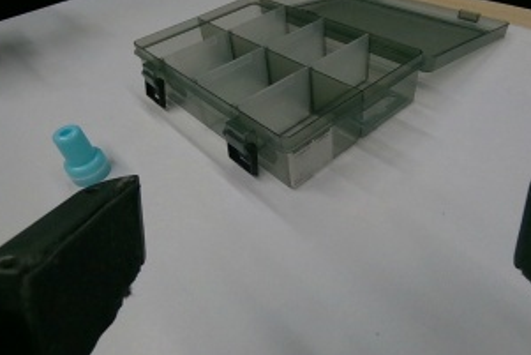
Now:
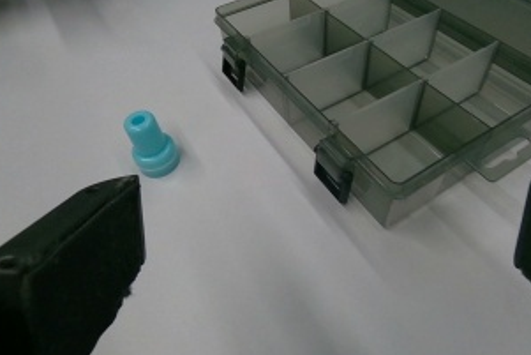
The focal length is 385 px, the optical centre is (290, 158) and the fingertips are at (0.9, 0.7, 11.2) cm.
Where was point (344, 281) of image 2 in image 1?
[260, 235]
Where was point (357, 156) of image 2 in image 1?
[255, 127]
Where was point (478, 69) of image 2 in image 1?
[359, 59]
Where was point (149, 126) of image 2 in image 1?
[76, 135]
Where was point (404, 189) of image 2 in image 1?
[294, 144]
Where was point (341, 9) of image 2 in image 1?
[242, 29]
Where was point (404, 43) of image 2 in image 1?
[296, 46]
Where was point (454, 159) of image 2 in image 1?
[334, 119]
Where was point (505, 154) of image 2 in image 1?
[375, 110]
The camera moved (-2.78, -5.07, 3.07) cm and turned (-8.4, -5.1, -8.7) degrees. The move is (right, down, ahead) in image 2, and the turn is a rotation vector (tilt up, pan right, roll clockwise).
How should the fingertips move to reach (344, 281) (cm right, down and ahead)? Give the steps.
In image 1: (260, 235)
Lens distortion: small
With the camera's turn undone = (260, 235) rotated by (8.4, 5.1, 8.7) degrees = (288, 175)
Disparity in y = 175 − 281 = -106 px
Pixels from centre = 175 − 158 = 17 px
Depth = (focal length × move down − pixels from centre × move ahead) / disparity = (385 × (-5.07) − 17 × 3.07) / (-106) = (-1951.95 − 52.19) / (-106) = -2004.14 / (-106) = 18.9 cm
Right of the camera = (x − centre x) × depth / focal length = (344 − 290) × 18.9 / 385 = 2.7 cm
Down from the camera = (y − centre y) × depth / focal length = (281 − 158) × 18.9 / 385 = 6.0 cm
Offset = (right, down, depth) − fingertips = (2.7, 6.0, 18.9) − (0.9, 0.7, 11.2) = (1.8, 5.3, 7.7) cm
Between the fingers? no
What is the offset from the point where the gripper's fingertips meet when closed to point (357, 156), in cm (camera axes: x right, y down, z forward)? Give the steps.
In image 1: (255, 127)
Lens distortion: small
With the camera's turn undone = (255, 127) rotated by (8.4, 5.1, 8.7) degrees = (298, 67)
Disparity in y = 67 − 156 = -89 px
Pixels from centre = 67 − 158 = -91 px
Depth = (focal length × move down − pixels from centre × move ahead) / disparity = (385 × (-5.07) − (-91) × 3.07) / (-89) = (-1951.95 − (-279.37)) / (-89) = -1672.58 / (-89) = 18.8 cm
Right of the camera = (x − centre x) × depth / focal length = (357 − 290) × 18.8 / 385 = 3.3 cm
Down from the camera = (y − centre y) × depth / focal length = (156 − 158) × 18.8 / 385 = -0.1 cm
Offset = (right, down, depth) − fingertips = (3.3, -0.1, 18.8) − (0.9, 0.7, 11.2) = (2.4, -0.8, 7.6) cm
Between the fingers? no
